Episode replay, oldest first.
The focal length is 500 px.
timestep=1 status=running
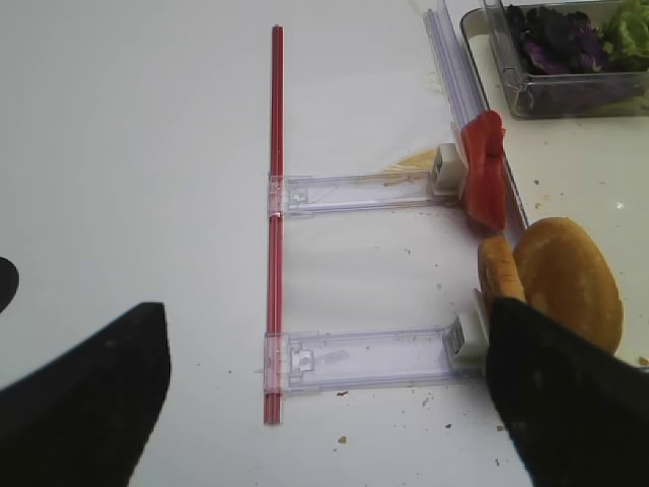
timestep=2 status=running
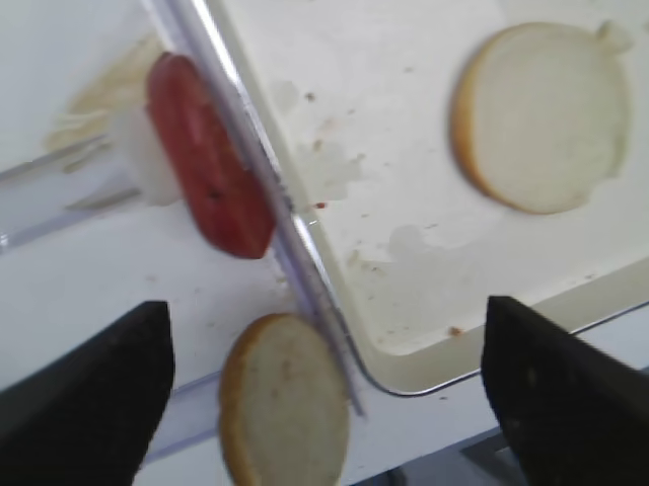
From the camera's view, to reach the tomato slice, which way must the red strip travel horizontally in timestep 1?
right
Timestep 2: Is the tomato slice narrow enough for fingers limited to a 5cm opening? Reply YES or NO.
YES
